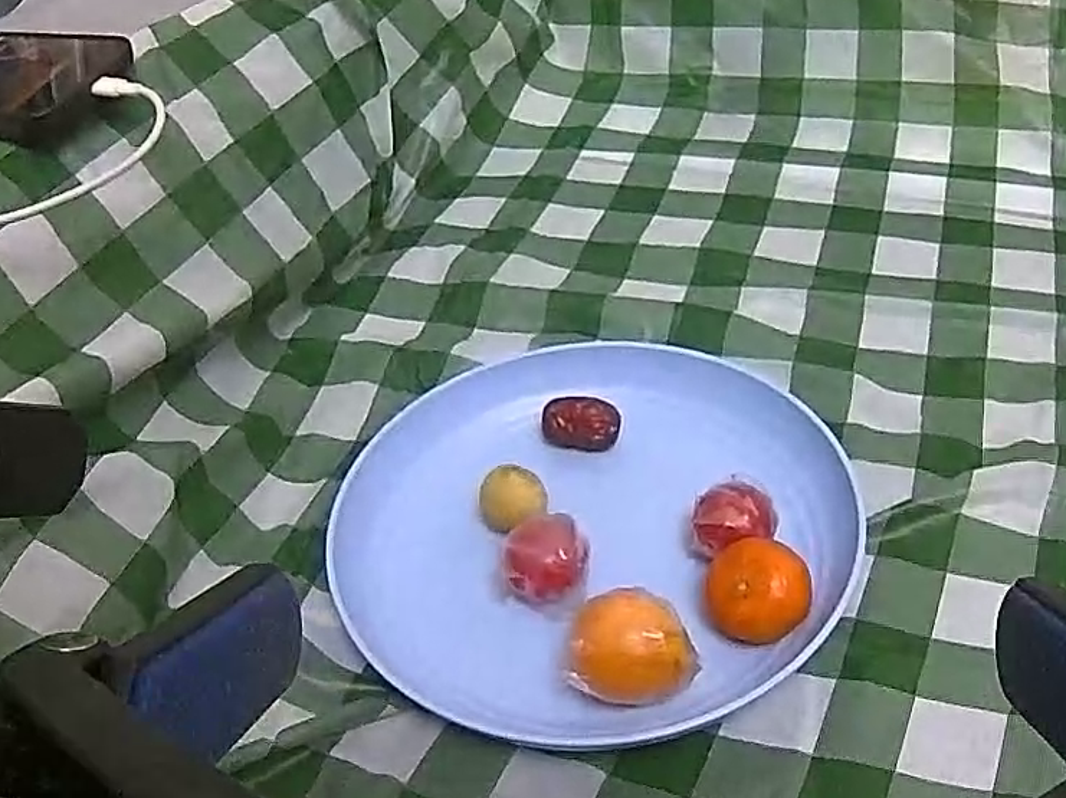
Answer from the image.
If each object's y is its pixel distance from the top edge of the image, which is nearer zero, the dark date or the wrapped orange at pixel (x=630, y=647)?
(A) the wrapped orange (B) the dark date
B
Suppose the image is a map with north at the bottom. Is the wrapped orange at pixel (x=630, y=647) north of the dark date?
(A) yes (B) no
A
